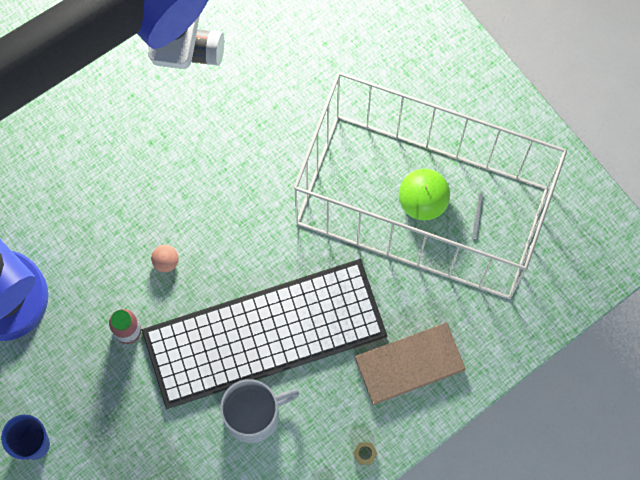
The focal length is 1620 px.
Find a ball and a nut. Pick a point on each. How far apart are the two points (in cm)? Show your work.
Ball: at (164, 258), depth ≈ 250.3 cm
Nut: at (368, 446), depth ≈ 245.8 cm
Difference in the image plane ≈ 42.3 cm
Depth difference = 250.3 - 245.8 = 4.5 cm
Distance = sqrt(difference in the image plane^2 + depth difference^2) = sqrt(42.3^2 + 4.5^2) = 42.5 cm
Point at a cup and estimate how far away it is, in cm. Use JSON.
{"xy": [25, 438], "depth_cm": 247.4}
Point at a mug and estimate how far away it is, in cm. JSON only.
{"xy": [252, 410], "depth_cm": 248.4}
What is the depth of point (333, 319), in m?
2.505
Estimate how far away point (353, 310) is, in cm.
250.9
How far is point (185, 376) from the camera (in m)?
2.484
